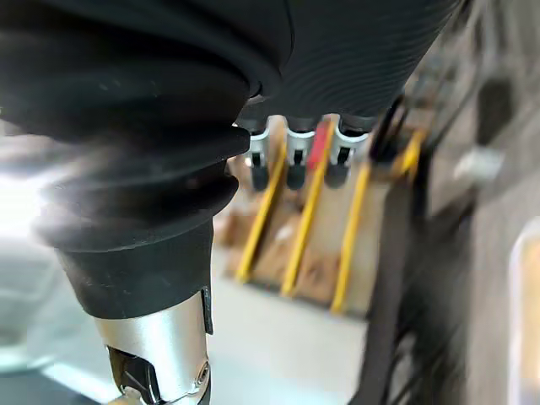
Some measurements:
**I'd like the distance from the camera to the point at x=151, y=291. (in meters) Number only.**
0.069

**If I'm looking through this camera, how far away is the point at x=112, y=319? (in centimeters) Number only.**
7.1

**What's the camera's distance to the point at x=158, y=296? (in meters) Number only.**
0.071

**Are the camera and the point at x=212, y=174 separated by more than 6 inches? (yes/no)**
no

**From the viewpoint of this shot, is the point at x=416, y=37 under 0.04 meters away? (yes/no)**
no

